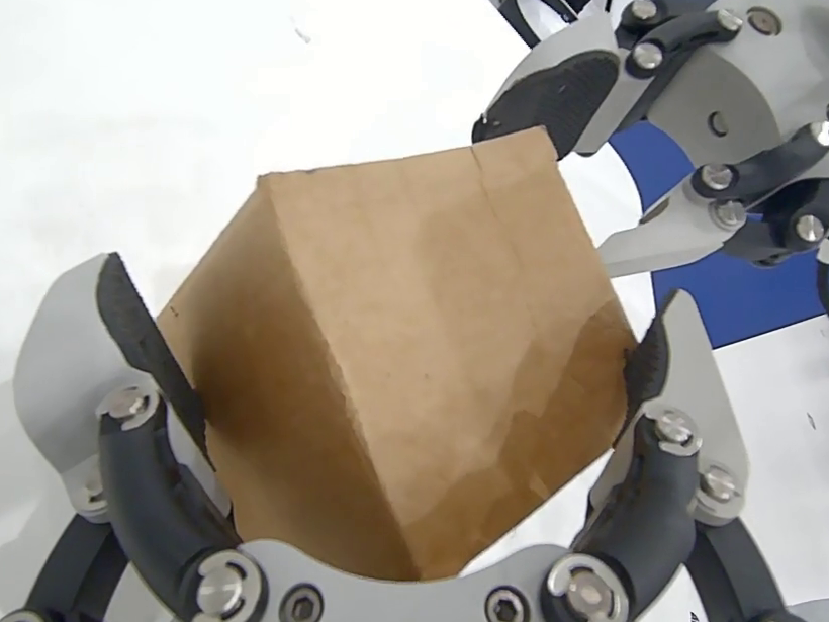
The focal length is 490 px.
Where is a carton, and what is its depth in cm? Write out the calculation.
Location: (399, 354)
Edges: (333, 168), (482, 550)
Size in pixels = sqrt((482 - 333)**2 + (550 - 168)**2) = 410 px
Actual size ~ 7.8 cm
Depth = focal length * actual size / size in pixels = 490 * 7.8 / 410 = 9.3 cm
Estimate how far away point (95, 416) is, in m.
0.080
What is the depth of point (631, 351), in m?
0.119
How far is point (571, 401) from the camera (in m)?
0.107
